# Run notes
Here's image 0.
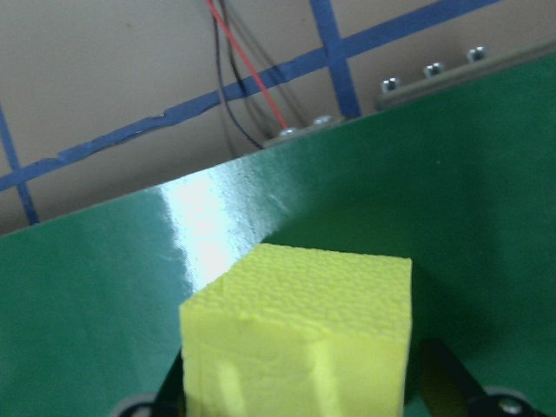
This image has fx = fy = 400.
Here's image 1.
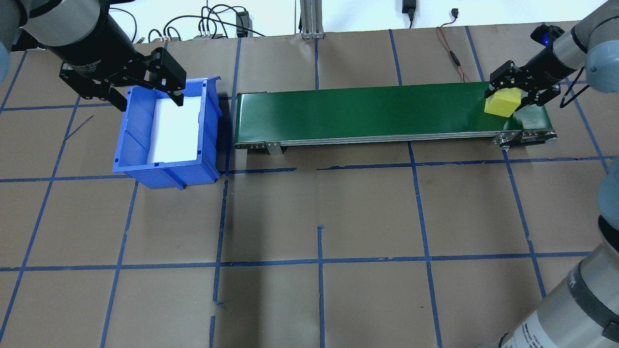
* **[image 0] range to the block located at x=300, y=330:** 10.6 centimeters
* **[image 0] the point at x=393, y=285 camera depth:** 12.5 centimeters
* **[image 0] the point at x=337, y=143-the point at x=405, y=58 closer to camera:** the point at x=337, y=143
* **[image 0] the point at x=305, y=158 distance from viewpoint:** 14.6 centimeters
